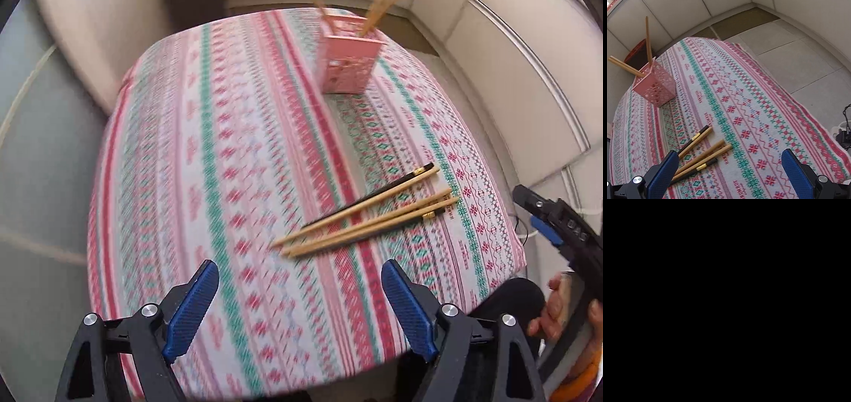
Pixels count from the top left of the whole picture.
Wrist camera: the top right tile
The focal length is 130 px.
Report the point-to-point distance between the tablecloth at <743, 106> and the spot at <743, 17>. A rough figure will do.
106cm
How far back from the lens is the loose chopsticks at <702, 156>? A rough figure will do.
22cm
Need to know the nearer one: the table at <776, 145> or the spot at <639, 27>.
The table at <776, 145>
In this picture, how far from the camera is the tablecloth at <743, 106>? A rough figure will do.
24cm
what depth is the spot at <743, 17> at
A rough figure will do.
101cm
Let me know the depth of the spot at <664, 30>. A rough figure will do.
98cm
